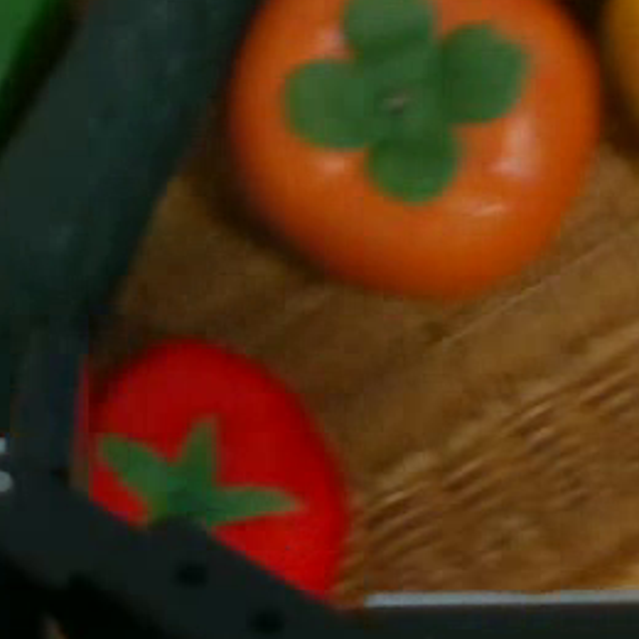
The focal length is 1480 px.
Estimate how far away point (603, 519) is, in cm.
34.8
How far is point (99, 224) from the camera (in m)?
0.32
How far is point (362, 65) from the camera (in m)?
0.34
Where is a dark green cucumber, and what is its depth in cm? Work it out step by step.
Location: (38, 259)
Endpoints: (81, 20), (214, 94)
Size in pixels = √((214 − 81)² + (94 − 20)²) = 152 px
Actual size ≈ 3.5 cm
Distance = focal length × actual size ÷ size in pixels = 1480 × 3.5 ÷ 152 = 34.1 cm
